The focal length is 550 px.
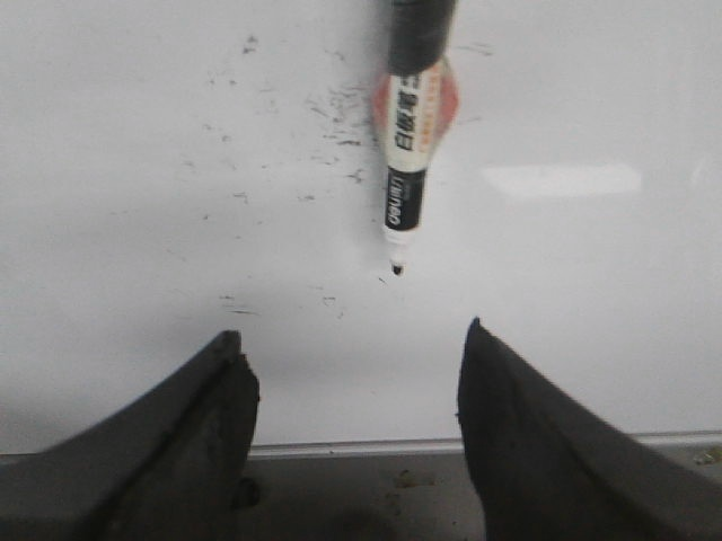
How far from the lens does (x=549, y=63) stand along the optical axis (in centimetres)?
18.8

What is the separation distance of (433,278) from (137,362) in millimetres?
178

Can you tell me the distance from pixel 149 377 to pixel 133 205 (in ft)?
0.430

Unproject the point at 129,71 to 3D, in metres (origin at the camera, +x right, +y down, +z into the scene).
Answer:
(-0.082, -0.062, 0.197)

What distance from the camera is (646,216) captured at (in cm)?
23.3

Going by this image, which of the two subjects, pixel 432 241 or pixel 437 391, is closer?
pixel 432 241

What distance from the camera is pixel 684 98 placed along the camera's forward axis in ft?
0.642

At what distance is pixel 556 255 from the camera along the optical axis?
25.0 cm

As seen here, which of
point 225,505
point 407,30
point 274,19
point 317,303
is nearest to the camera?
point 225,505

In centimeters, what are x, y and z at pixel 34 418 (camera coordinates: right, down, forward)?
(-21.3, 11.3, 36.2)

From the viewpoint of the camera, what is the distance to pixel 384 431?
35.8 cm

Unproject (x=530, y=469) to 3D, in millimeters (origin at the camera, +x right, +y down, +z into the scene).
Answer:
(26, 35, 87)

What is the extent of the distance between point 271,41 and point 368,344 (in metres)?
0.170

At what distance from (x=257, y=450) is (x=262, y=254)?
7.46 inches

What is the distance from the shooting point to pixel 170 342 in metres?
0.304

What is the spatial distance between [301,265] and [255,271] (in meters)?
0.023

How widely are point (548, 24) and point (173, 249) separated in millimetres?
182

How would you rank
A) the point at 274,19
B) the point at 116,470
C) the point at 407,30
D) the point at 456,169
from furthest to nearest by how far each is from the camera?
the point at 456,169
the point at 274,19
the point at 407,30
the point at 116,470

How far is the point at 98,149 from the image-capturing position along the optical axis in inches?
8.71

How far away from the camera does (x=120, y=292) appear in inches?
10.95

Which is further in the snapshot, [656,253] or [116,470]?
[656,253]

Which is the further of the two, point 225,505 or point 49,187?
point 49,187

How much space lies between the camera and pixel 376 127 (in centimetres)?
19.6
